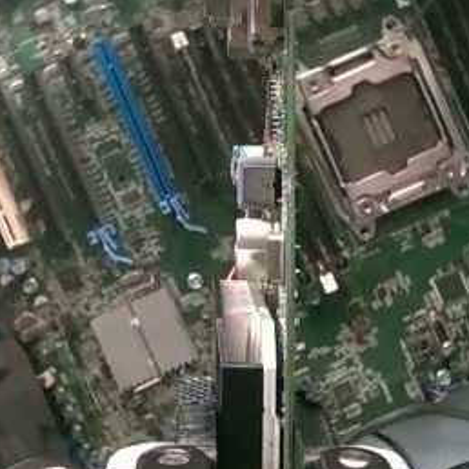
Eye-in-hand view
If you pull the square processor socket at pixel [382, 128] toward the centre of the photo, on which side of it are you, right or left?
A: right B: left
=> B
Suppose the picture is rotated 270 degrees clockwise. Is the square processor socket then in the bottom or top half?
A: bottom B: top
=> B
